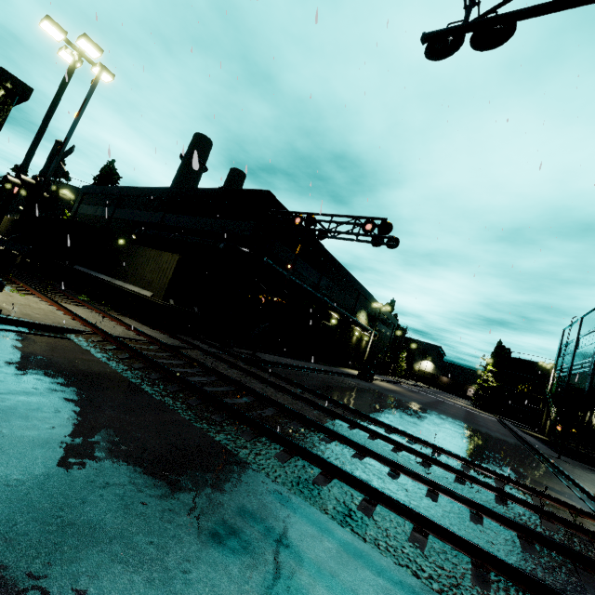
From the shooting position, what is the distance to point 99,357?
26.6 feet

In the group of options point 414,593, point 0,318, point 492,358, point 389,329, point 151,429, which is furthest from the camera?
point 492,358

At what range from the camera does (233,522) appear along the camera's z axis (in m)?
3.62

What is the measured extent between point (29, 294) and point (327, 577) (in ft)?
52.8

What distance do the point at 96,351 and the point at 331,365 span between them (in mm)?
28818

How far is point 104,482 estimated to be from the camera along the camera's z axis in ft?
11.6

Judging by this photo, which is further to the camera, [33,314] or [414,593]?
[33,314]

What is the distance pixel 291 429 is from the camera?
727 centimetres

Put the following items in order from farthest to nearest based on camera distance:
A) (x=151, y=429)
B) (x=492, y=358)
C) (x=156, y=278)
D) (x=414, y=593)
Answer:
1. (x=492, y=358)
2. (x=156, y=278)
3. (x=151, y=429)
4. (x=414, y=593)

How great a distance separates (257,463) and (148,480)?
190 cm

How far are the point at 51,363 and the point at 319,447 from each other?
6.29 metres

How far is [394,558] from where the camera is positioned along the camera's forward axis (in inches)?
153

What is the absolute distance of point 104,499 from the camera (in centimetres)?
327

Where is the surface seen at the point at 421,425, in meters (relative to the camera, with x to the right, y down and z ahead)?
(6.59, 6.79, 15.80)

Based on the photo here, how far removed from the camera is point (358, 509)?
15.2ft

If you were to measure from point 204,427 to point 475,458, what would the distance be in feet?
38.1

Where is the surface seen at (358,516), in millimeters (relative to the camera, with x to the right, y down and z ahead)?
(913, 3283, 4461)

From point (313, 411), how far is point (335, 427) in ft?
3.40

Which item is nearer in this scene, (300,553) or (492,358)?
(300,553)

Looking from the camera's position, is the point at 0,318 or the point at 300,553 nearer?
the point at 300,553

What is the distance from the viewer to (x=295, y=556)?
3.40 meters

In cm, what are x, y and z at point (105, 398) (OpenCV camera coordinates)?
(-377, 198, 584)

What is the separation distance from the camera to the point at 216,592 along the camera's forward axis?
265cm
